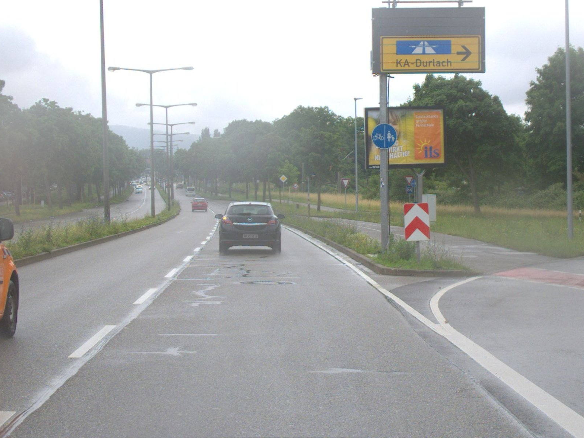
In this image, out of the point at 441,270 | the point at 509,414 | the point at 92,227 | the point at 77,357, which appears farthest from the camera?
the point at 92,227

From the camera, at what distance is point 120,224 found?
1851 inches

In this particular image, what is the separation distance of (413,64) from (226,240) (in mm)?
7308

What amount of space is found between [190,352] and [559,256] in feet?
72.2

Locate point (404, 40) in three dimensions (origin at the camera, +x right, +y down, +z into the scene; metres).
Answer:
(2.58, -4.07, 28.75)

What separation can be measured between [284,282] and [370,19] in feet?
28.5

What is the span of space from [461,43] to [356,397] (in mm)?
20069

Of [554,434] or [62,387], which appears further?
[62,387]

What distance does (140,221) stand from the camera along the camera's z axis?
57529mm

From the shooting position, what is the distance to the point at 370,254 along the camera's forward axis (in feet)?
101

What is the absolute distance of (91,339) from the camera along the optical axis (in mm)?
13242

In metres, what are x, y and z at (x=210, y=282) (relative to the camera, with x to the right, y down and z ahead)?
(-1.46, 1.12, 22.26)

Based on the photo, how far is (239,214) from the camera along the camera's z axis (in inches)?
1306

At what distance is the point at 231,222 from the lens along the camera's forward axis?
1306 inches

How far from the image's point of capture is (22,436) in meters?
7.97

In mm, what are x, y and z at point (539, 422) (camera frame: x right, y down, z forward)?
(1707, 1394, 8662)

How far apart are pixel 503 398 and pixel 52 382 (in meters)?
3.61

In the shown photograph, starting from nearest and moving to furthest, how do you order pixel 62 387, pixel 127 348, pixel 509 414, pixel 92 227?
pixel 509 414, pixel 62 387, pixel 127 348, pixel 92 227

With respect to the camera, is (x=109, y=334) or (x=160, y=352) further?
(x=109, y=334)

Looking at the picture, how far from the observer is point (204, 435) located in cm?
811

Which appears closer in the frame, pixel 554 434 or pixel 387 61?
pixel 554 434

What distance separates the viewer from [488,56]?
28.7m

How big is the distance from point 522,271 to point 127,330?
1431 cm
